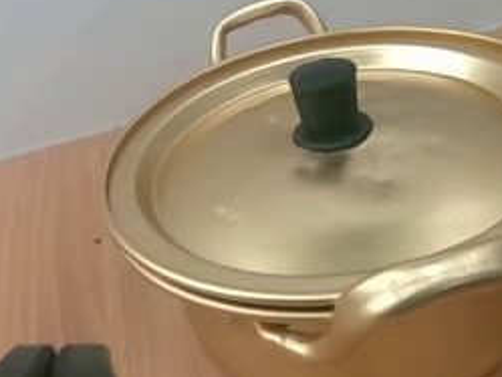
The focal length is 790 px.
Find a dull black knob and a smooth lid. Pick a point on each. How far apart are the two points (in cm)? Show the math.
Dull black knob: at (331, 105), depth ≈ 26.2 cm
Smooth lid: at (424, 162), depth ≈ 25.3 cm
Difference in the image plane ≈ 3.4 cm
Depth difference = 26.2 − 25.3 = 0.9 cm
Distance = √(difference in the image plane² + depth difference²) = √(3.4² + 0.9²) = 3.5 cm
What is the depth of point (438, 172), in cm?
24.7
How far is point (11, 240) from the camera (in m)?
0.417
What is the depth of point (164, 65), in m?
0.472
